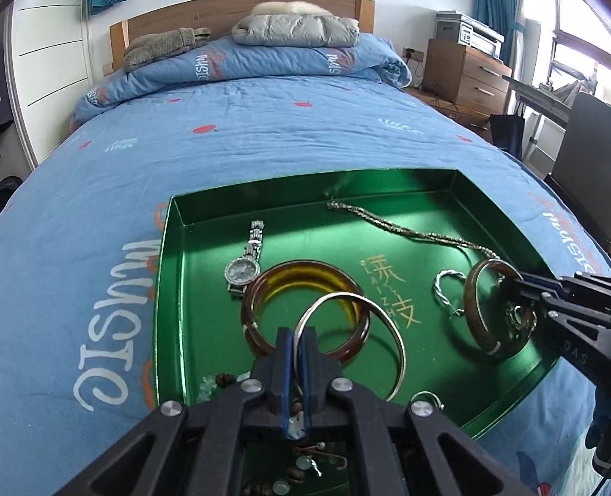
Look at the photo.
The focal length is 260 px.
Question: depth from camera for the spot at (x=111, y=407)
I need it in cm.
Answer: 10.1 cm

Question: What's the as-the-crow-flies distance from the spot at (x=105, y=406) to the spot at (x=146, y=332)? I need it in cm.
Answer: 6.0 cm

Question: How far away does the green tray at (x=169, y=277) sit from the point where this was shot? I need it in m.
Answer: 0.147 m

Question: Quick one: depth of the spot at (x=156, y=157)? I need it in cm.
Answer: 32.5 cm

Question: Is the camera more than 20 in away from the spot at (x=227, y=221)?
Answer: No

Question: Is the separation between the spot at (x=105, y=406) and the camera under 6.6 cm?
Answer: No

